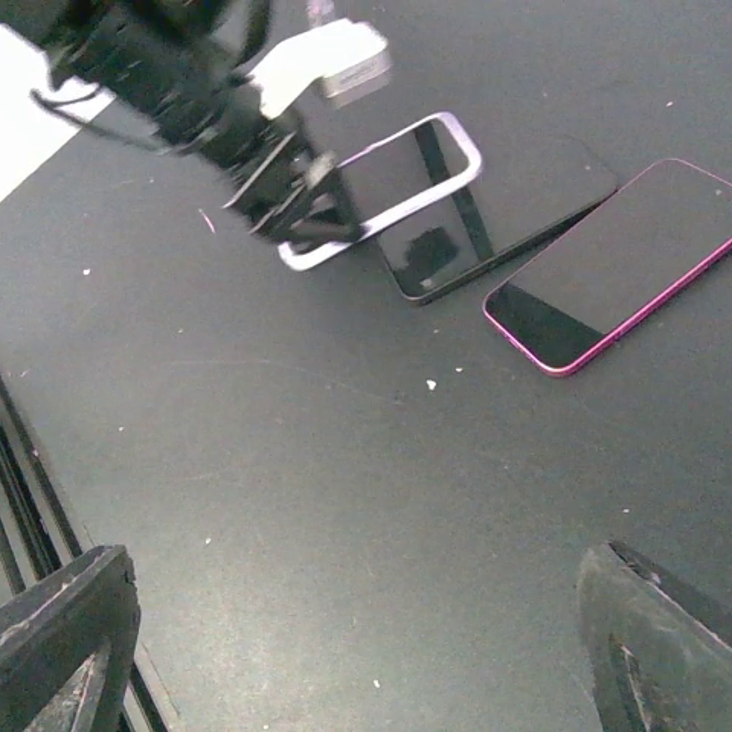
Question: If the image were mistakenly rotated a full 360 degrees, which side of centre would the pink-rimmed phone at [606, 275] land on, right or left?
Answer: right

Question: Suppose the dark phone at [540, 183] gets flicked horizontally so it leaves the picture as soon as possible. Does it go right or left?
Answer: right

